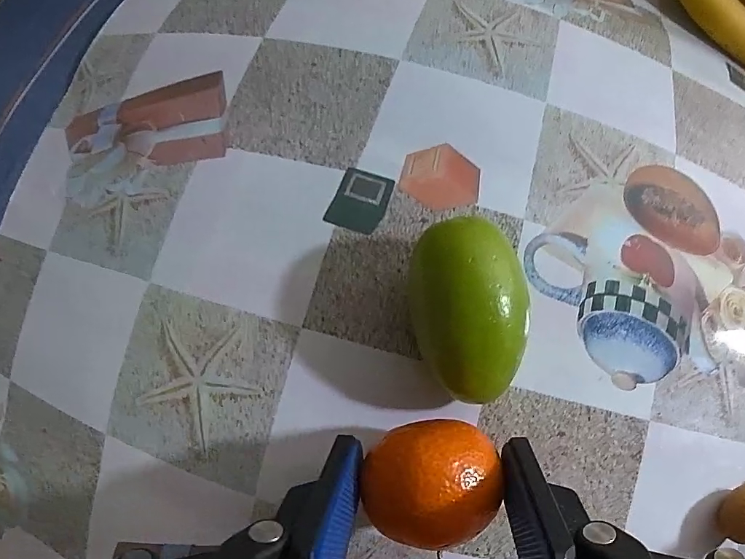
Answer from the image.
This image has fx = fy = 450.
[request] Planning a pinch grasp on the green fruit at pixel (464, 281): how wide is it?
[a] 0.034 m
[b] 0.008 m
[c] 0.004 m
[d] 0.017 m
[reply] a
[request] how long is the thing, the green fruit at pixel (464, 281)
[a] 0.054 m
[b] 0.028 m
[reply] a
